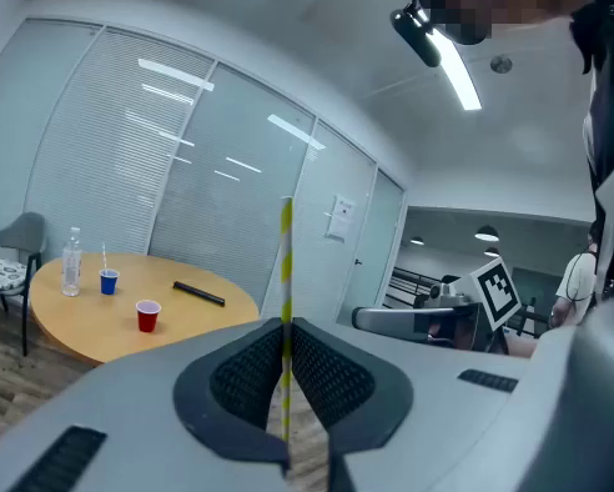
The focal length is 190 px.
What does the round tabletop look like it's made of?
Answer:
Wood or a wood-look laminate
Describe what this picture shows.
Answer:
A gripper holds a striped straw upright in an office-like room, with a round table holding a bottle, two cups and a dark stick-like object in front of glass partitions.
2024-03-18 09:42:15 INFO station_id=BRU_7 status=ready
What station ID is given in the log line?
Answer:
BRU_7
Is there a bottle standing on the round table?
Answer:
Yes, a clear bottle is standing on the table.
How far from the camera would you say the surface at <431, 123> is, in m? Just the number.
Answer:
2.40
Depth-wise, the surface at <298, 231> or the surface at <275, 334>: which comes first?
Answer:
surface at <275, 334>
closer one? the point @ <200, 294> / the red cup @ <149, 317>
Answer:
red cup
